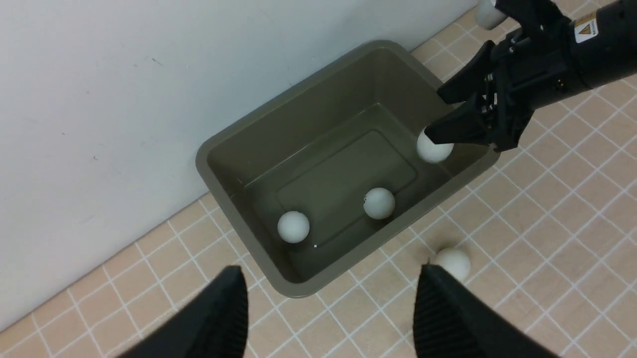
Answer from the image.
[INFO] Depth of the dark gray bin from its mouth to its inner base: 9.0 cm
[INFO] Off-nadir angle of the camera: 28 deg
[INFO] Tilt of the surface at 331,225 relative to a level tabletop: 0 deg
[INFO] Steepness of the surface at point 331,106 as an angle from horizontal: 79 deg
